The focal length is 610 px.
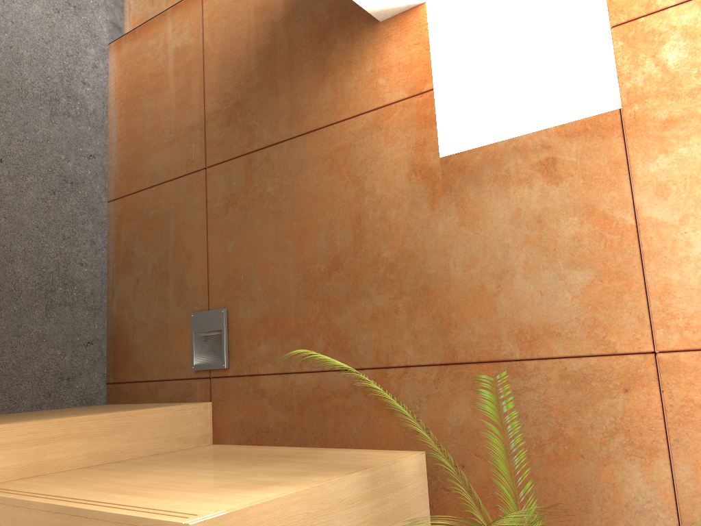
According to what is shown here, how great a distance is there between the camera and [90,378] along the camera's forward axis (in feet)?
10.1

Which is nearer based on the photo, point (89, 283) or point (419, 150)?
point (419, 150)

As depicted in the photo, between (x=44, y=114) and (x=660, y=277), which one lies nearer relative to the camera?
(x=660, y=277)

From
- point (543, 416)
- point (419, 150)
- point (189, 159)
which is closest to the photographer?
point (543, 416)

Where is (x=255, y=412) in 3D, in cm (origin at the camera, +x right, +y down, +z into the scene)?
(-39, 62, 252)

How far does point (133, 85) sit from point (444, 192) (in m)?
2.02

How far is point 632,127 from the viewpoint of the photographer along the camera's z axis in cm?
177

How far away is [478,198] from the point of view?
2.03m

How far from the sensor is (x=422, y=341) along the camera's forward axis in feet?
6.89

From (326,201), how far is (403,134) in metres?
0.41

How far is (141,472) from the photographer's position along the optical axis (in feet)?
6.48

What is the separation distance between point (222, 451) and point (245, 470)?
1.83ft

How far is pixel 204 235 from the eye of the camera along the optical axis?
282 cm

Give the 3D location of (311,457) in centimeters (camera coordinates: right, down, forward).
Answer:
(-13, 66, 206)

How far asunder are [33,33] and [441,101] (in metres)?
2.22

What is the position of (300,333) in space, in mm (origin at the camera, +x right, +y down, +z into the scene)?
(-201, 282, 2420)

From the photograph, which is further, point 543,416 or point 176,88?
point 176,88

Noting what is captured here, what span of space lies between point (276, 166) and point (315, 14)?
655 mm

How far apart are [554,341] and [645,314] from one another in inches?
10.5

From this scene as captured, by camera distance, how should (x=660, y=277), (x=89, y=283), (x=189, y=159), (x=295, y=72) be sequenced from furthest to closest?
1. (x=89, y=283)
2. (x=189, y=159)
3. (x=295, y=72)
4. (x=660, y=277)

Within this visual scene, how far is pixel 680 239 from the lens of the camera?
1666 millimetres

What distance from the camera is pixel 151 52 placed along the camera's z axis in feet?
10.5

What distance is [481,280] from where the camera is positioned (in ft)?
6.54
